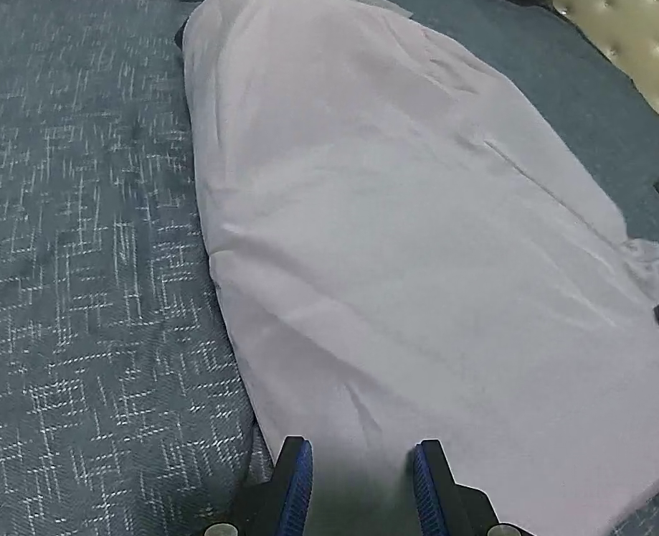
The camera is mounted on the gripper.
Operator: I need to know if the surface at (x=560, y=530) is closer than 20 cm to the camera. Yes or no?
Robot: Yes
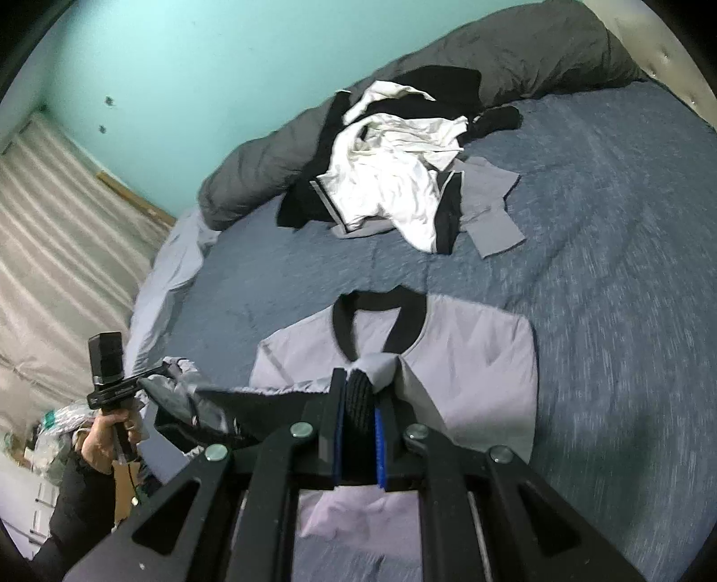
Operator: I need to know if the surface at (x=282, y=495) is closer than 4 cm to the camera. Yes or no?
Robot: No
